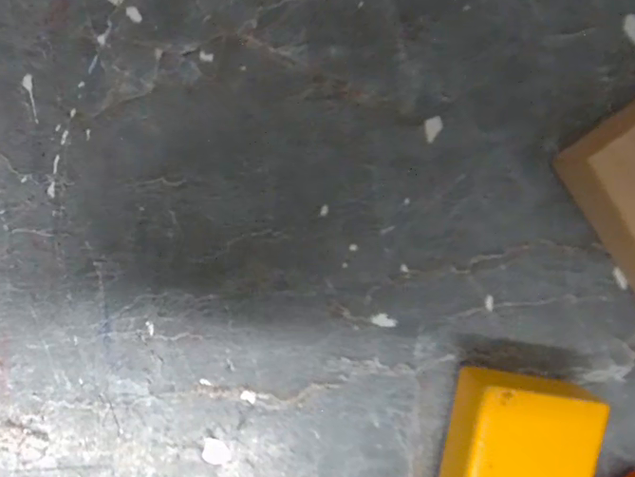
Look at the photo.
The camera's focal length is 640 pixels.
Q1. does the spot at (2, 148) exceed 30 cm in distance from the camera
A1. No

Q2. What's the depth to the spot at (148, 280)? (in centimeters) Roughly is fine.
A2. 17 cm

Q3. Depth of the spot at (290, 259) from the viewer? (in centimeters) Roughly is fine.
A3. 17 cm

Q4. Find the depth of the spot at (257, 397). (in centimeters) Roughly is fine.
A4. 18 cm

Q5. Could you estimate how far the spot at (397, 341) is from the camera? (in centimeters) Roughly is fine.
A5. 18 cm

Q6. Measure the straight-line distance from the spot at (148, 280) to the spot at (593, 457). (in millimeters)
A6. 115 mm

